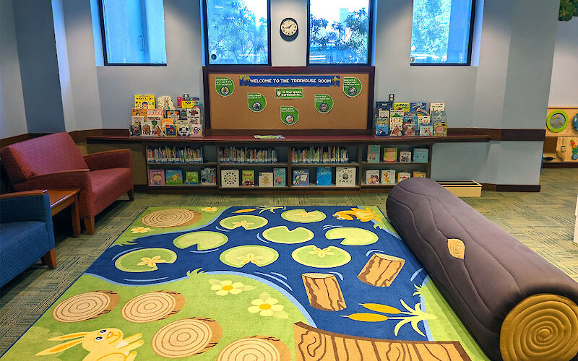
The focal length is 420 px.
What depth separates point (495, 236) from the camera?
289cm

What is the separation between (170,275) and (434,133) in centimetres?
414

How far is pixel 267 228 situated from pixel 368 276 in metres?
1.45

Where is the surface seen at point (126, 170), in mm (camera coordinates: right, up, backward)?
(-2049, 123, -5312)

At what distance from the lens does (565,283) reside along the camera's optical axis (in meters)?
2.36

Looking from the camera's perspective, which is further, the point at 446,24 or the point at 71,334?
the point at 446,24

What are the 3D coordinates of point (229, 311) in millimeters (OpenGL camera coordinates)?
(-421, -927, -2973)

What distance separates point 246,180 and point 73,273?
2789mm

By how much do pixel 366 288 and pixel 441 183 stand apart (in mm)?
3158

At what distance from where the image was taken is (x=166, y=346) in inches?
102

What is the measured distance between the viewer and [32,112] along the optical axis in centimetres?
532

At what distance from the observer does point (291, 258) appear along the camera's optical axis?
12.6 feet

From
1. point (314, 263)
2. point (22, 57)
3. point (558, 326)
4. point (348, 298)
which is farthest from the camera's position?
point (22, 57)

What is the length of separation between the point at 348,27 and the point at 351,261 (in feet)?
11.8

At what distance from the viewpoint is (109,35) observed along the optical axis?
19.4 ft

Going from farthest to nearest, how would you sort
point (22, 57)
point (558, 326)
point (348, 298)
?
1. point (22, 57)
2. point (348, 298)
3. point (558, 326)

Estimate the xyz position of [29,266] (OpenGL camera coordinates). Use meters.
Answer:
(-2.19, -0.73, -3.55)

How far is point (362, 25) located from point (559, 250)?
12.4 feet

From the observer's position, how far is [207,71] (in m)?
5.86

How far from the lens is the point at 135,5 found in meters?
5.87

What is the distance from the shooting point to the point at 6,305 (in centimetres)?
306

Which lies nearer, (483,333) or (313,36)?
(483,333)

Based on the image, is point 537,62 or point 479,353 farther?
point 537,62
